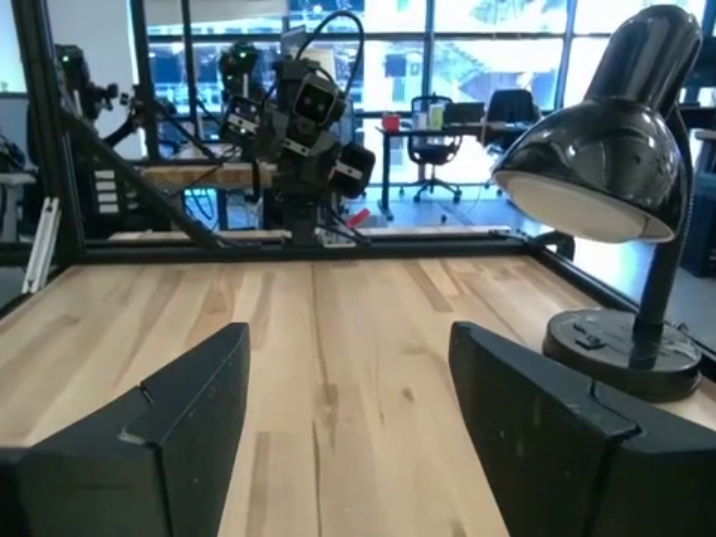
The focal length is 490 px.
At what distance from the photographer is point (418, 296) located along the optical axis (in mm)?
640

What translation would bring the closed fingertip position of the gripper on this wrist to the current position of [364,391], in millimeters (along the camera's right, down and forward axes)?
(4, 90, 322)

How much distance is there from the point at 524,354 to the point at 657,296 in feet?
1.47

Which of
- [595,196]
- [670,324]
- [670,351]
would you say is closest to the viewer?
[595,196]

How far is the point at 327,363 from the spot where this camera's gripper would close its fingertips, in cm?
37.2

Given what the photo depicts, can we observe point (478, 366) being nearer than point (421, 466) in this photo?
Yes

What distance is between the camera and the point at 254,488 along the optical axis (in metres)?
0.32

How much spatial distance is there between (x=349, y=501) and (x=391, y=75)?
446.6 cm

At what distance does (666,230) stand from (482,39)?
4.53 meters

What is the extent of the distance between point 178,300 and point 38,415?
0.24 m

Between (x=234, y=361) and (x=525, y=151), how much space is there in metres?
0.31

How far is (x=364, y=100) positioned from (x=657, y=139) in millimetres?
4329

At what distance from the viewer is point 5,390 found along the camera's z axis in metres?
0.41

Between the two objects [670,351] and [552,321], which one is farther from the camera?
[552,321]

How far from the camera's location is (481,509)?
313mm

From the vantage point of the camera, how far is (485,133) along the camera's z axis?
421.9 cm

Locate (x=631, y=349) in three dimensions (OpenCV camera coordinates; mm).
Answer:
(242, 72, 455)

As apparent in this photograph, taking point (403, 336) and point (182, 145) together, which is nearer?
point (403, 336)

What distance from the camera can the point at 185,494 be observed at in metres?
0.06

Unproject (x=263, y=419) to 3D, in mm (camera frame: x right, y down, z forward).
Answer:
(-77, 121, 386)

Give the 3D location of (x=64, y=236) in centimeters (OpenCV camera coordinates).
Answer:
(-44.5, -4.9, 69.6)

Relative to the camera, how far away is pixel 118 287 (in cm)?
64.0

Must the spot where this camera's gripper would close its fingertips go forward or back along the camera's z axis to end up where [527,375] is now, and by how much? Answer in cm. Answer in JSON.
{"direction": "back", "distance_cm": 2.7}

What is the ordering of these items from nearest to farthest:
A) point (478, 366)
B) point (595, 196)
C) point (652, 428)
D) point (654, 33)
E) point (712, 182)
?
point (652, 428) → point (478, 366) → point (595, 196) → point (654, 33) → point (712, 182)

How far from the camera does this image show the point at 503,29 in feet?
14.08

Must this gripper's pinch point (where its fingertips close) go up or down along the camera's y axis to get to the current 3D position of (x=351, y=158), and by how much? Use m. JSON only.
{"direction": "up", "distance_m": 0.152}

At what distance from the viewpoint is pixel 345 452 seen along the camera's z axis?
355 millimetres
